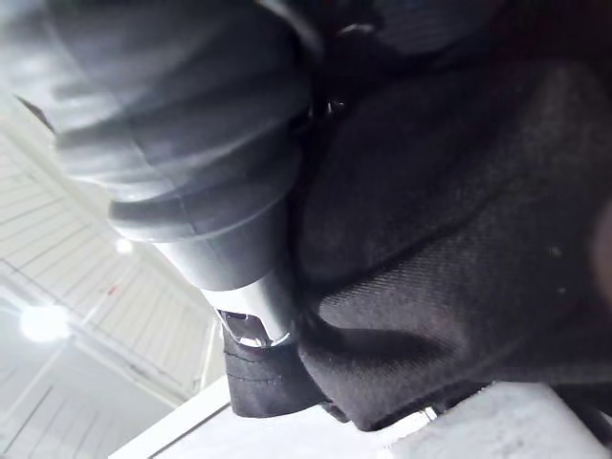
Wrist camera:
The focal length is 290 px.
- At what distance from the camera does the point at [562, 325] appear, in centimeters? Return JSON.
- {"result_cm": 6.0}
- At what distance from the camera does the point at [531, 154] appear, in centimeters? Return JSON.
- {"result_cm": 5.5}
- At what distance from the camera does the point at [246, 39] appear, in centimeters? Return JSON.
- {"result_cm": 4.6}
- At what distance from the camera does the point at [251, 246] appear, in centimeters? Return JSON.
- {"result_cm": 6.5}
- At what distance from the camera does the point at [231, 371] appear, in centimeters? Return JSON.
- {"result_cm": 9.7}
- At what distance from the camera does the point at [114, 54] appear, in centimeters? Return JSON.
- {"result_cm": 4.1}
